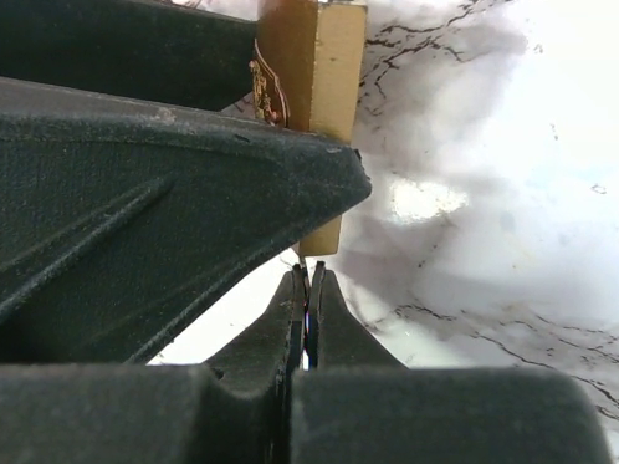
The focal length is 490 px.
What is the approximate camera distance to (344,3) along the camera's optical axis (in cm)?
7.8

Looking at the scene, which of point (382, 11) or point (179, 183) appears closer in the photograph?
point (179, 183)

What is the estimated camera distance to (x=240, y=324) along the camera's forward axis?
207mm

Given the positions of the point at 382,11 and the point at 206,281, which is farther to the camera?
the point at 382,11

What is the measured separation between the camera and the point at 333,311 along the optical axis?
10.9 cm

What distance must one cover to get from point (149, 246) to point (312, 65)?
1.65 inches

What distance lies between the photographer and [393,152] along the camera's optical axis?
135 mm

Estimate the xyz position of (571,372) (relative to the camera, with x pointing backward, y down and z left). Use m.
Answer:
(-0.118, 0.035, -0.065)

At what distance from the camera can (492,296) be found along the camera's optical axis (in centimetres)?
12.7

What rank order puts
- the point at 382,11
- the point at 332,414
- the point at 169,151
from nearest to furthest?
the point at 332,414
the point at 169,151
the point at 382,11

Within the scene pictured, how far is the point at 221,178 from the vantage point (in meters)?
0.082

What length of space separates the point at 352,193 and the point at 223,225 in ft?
0.080

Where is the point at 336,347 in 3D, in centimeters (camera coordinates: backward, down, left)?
(-8.9, 2.1, -0.5)

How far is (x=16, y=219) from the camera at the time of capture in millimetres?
76

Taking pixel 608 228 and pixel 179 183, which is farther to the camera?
pixel 608 228

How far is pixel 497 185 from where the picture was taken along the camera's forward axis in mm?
118

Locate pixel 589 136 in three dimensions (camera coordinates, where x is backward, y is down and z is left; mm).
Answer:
(-102, -21, -61)

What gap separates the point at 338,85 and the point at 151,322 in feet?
0.180

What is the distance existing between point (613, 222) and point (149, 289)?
9.7 centimetres

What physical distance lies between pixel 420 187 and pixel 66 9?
101 mm

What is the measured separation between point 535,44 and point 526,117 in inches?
0.63

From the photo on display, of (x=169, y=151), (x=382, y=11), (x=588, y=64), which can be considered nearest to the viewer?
(x=169, y=151)

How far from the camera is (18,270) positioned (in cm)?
7.9
